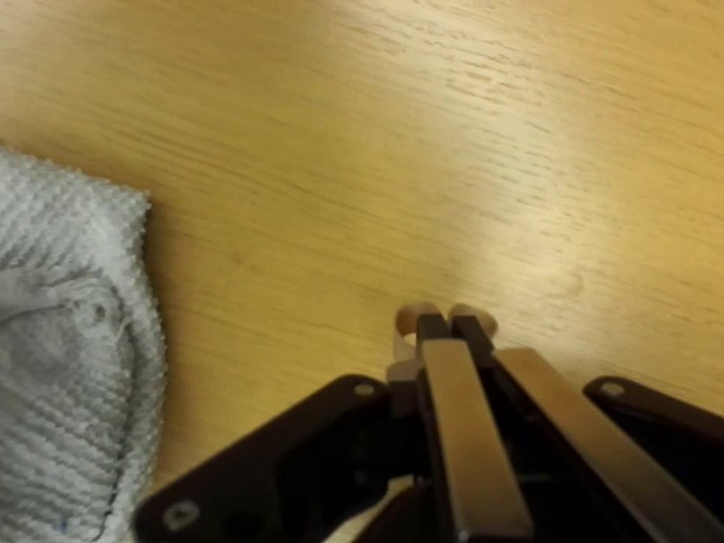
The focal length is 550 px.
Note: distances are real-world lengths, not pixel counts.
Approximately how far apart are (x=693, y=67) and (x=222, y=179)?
7.16 inches

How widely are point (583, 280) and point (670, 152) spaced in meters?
0.06

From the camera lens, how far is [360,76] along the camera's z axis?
8.16 inches

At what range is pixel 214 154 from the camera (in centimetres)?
20.8

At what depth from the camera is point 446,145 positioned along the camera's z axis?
211 mm

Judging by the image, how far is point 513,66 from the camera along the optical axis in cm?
20.9

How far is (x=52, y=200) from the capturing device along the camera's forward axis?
18.6cm

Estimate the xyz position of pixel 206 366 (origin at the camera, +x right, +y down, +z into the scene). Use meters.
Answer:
(-0.062, 0.038, 0.216)

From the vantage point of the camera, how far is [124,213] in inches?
7.54

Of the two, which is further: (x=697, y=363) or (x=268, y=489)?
(x=697, y=363)

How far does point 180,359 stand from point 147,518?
14.3cm

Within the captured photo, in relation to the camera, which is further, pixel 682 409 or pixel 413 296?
pixel 413 296

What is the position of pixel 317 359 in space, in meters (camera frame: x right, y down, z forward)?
(-0.018, 0.035, 0.218)

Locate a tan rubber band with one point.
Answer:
(479, 314)

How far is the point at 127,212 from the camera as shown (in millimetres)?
192

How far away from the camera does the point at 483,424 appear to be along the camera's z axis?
100 mm

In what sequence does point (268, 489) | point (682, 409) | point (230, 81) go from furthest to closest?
point (230, 81) > point (682, 409) > point (268, 489)

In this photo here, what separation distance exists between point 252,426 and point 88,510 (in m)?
0.06
